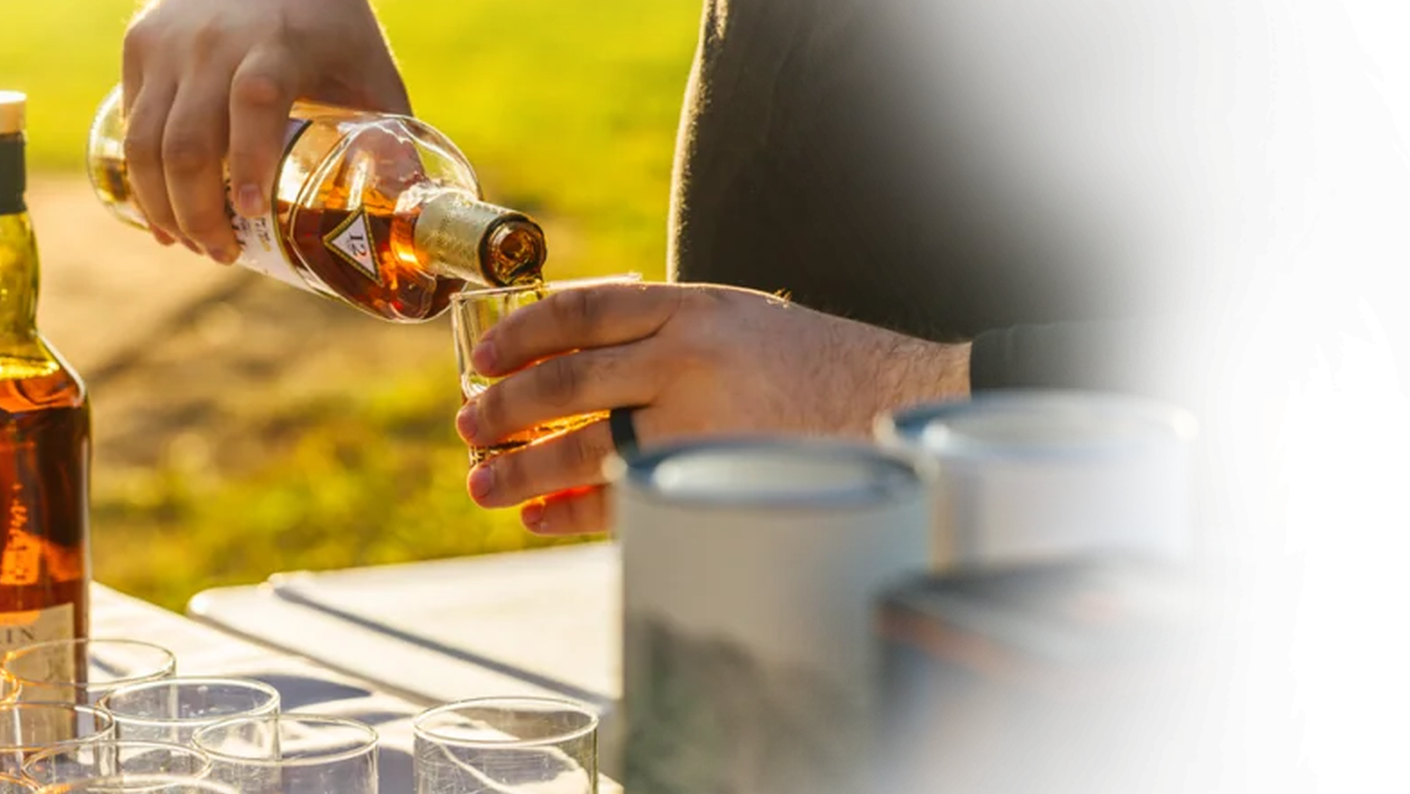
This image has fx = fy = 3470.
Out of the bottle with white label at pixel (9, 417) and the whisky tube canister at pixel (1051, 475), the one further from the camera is the bottle with white label.
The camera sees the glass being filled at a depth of 1.4 meters.
